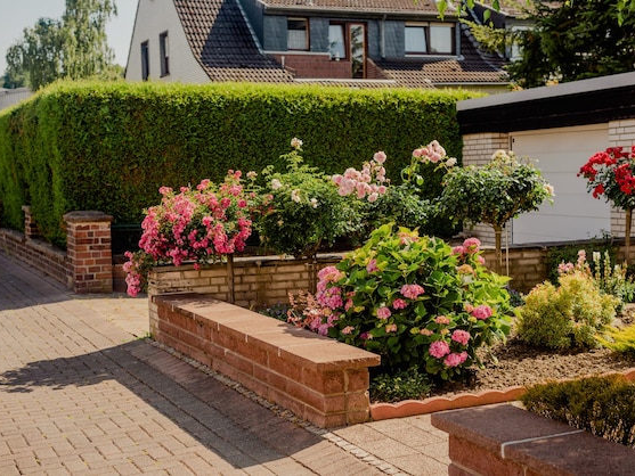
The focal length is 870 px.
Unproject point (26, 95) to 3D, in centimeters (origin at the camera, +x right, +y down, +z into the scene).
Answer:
(-2300, -1132, 6846)

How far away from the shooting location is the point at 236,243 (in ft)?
29.5

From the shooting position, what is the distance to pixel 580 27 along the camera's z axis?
1900cm

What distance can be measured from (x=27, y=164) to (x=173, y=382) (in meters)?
10.7

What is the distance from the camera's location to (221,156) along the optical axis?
14.8 metres

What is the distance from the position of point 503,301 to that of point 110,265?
311 inches

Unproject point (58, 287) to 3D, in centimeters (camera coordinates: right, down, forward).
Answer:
(-406, 78, 1356)

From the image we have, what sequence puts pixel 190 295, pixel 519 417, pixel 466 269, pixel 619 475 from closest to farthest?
pixel 619 475 < pixel 519 417 < pixel 466 269 < pixel 190 295

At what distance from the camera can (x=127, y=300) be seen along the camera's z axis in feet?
40.4

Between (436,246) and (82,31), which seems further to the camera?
(82,31)

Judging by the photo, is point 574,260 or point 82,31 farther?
point 82,31

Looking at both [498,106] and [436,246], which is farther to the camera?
[498,106]

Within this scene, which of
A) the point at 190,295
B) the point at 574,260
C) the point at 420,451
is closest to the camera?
the point at 420,451

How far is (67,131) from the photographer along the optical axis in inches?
544

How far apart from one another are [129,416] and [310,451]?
70.5 inches

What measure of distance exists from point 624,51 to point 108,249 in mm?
12965

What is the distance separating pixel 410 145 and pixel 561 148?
287 centimetres

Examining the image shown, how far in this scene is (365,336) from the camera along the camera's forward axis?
6.45 meters

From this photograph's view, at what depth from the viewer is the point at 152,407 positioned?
21.9ft

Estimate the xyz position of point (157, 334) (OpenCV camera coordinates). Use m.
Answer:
(-1.64, 0.99, 8.89)

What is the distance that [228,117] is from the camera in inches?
579

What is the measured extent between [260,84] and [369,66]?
14.2 metres

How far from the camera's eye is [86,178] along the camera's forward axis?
46.0 ft
